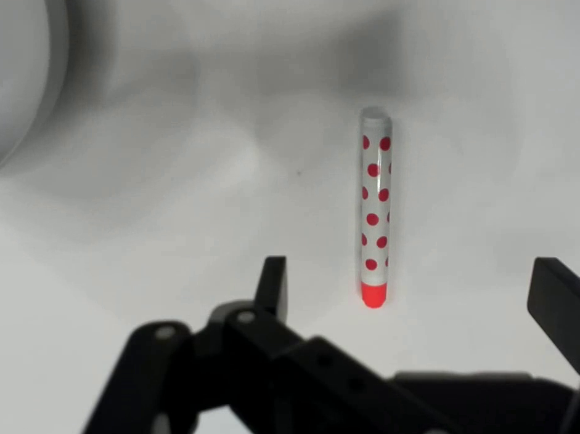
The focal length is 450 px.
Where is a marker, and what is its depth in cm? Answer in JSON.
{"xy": [375, 205], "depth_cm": 28.1}
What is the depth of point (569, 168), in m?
0.291
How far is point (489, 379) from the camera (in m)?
0.096
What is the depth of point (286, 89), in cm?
26.2
